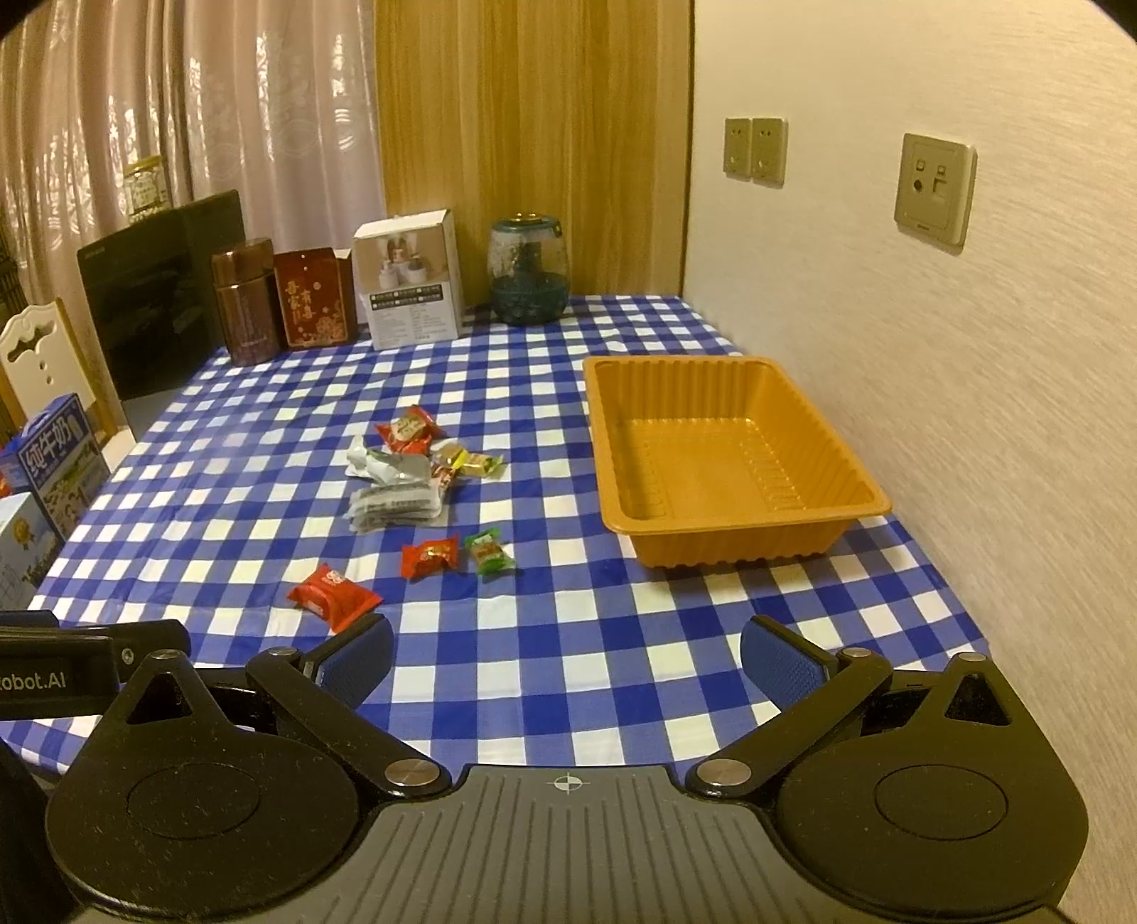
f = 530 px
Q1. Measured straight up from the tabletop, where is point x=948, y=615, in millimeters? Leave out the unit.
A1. 0

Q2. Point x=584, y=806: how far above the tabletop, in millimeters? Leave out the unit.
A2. 224

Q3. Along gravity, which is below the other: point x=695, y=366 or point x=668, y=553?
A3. point x=668, y=553

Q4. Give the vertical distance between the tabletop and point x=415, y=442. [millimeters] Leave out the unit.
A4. 16

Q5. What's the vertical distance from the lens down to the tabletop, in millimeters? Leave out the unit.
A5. 284

